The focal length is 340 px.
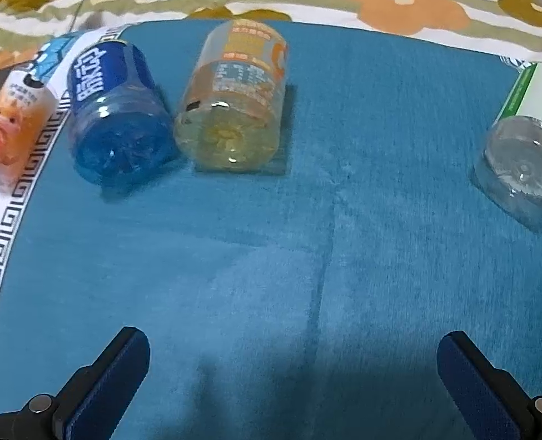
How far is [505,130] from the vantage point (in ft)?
0.537

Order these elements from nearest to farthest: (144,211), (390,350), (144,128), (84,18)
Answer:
1. (390,350)
2. (144,128)
3. (144,211)
4. (84,18)

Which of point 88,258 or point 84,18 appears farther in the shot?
point 84,18

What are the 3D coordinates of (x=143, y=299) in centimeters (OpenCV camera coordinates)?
(-7.3, 4.4, 18.2)

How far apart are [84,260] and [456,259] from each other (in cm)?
22.7

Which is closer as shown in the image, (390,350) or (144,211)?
(390,350)

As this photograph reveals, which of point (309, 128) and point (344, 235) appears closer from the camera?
point (344, 235)

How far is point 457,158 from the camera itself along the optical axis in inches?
8.02

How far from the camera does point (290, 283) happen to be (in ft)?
0.588

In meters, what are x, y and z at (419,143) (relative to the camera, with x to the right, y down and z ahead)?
(0.099, -0.052, 0.210)

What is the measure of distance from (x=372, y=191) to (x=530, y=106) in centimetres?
11.5

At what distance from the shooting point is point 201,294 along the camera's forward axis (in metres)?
0.181

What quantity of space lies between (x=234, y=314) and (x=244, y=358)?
0.024 m

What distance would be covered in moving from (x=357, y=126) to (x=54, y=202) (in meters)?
0.221

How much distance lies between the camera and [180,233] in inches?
7.73

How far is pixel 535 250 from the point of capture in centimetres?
17.3

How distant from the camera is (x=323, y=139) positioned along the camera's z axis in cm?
21.5

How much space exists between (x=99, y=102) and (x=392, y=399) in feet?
0.730

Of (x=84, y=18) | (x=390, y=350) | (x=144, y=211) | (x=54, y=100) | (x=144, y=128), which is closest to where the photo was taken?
(x=390, y=350)

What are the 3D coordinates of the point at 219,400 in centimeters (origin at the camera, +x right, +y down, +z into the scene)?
(-2.8, 9.2, 15.6)

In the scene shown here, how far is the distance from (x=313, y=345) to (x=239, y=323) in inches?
1.56

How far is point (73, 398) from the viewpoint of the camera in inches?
2.63

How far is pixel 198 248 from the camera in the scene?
0.629 feet
